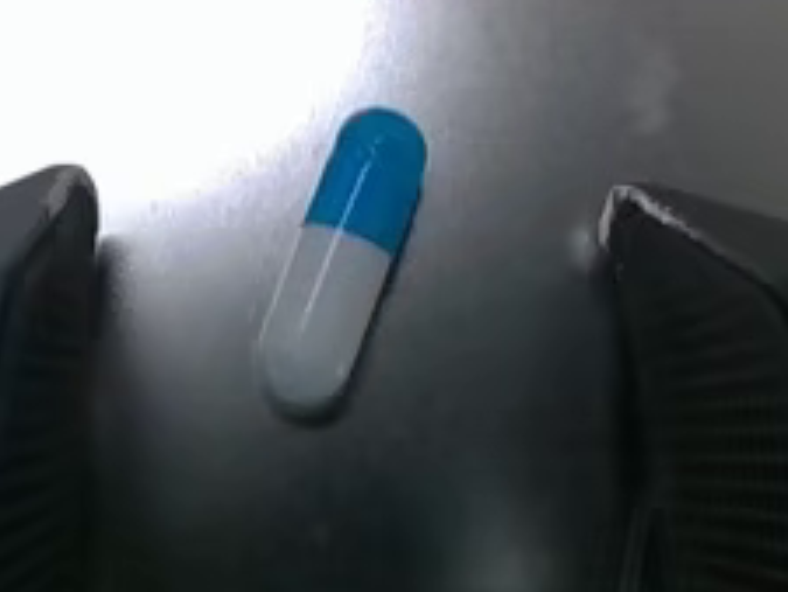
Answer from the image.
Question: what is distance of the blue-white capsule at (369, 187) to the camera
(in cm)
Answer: Somewhere near 10.7 centimetres.

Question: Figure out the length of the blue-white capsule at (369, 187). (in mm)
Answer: Estimated 25 millimetres.

